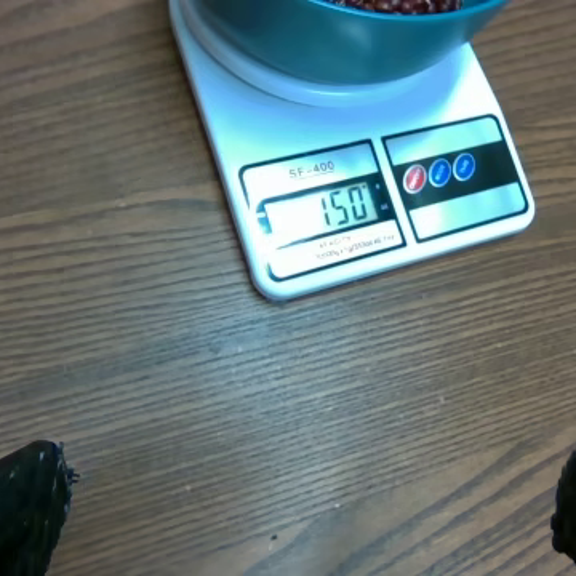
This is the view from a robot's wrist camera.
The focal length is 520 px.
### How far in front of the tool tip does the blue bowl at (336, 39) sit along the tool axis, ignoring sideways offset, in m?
Close to 0.139 m.

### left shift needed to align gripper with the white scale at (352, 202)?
no

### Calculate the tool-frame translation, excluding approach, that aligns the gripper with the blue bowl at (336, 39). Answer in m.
It's 0.006 m to the right and 0.071 m up.

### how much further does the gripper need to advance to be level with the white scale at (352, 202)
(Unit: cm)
I'd say 17.1 cm.

